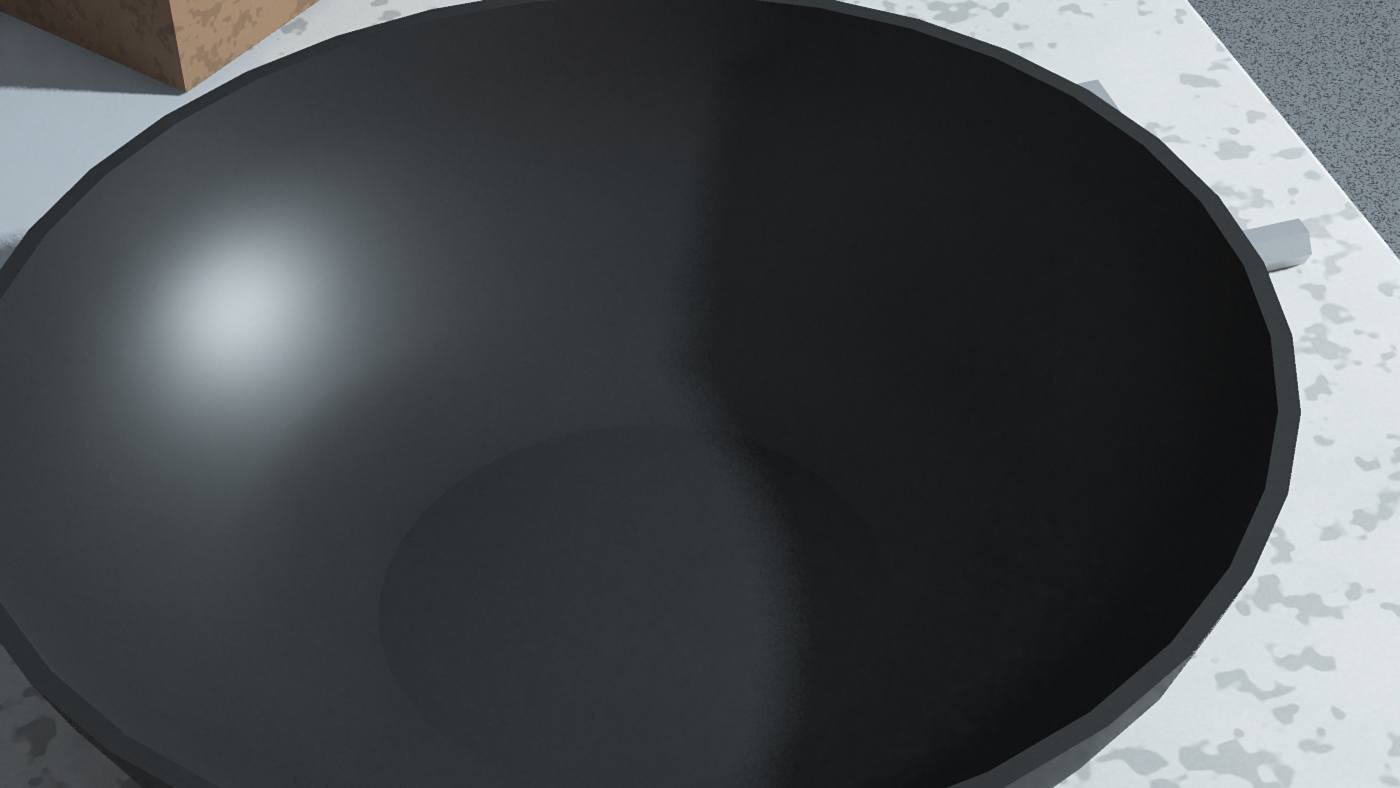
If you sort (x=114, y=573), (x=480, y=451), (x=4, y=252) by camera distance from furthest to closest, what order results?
(x=4, y=252) → (x=480, y=451) → (x=114, y=573)

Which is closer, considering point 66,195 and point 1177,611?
point 1177,611

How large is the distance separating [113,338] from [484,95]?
7.5cm

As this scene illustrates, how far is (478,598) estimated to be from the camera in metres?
0.424

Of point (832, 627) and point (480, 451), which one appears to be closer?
point (832, 627)

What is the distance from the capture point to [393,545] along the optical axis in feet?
1.421

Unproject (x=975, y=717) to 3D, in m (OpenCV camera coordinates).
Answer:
(0.038, 0.045, 0.395)

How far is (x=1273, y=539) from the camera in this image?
43.4 cm

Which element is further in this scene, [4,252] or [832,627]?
[4,252]

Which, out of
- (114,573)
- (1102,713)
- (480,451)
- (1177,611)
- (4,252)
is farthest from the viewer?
(4,252)

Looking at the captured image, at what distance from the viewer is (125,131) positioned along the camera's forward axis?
20.56 inches

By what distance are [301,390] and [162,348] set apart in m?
0.024

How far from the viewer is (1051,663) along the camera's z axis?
0.396 metres

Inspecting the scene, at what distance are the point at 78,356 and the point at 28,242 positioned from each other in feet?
0.059

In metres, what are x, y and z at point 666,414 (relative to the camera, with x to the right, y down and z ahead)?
(-0.005, 0.003, 0.453)

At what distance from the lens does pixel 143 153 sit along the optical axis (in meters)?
0.433

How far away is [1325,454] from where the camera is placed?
44.8 cm

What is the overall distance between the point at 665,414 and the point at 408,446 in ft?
0.134

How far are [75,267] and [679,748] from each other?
0.115 metres

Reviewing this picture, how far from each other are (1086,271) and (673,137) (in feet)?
0.243

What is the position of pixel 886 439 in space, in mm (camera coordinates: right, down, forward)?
(29, 7, 446)

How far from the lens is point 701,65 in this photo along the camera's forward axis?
0.463 meters

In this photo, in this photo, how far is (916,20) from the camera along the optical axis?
45.2 centimetres
